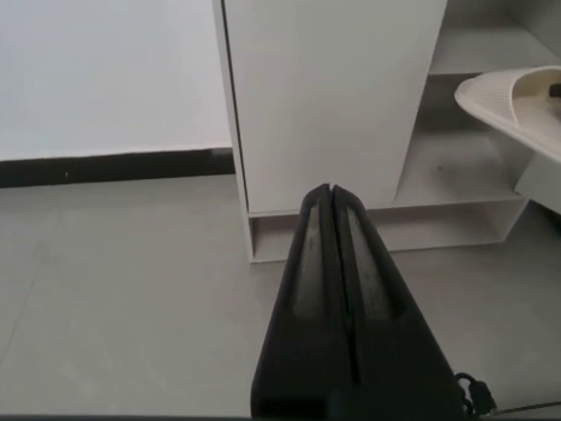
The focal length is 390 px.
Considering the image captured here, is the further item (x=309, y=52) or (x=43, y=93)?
(x=43, y=93)

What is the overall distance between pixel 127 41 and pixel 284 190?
13.35 inches

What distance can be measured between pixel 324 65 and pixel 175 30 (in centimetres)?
30.3

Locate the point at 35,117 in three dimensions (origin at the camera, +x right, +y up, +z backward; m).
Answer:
(-0.417, 0.159, -0.687)

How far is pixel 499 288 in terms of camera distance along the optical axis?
646mm

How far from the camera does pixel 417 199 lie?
58.4 centimetres

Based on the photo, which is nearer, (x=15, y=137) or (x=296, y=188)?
(x=296, y=188)

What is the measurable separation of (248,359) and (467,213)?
484 millimetres

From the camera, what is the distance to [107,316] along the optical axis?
2.017ft

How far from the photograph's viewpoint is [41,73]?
63.9 cm

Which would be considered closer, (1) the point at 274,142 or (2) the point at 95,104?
(1) the point at 274,142

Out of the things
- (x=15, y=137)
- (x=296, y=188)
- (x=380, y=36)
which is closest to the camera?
(x=380, y=36)

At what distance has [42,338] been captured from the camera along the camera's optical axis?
1.954ft

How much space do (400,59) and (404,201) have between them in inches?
9.08

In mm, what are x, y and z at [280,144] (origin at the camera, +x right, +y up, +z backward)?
(1, 81, -490)

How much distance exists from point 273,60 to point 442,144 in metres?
0.374

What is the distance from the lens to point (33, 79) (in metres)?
0.645

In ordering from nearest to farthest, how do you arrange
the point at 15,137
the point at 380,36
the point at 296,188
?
the point at 380,36 < the point at 296,188 < the point at 15,137

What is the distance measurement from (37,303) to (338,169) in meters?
0.512

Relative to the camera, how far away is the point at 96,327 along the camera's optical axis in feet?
1.981

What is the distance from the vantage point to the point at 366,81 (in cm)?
43.5

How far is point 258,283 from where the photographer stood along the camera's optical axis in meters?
0.651

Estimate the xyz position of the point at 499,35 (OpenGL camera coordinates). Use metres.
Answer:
(0.314, 0.251, -0.549)
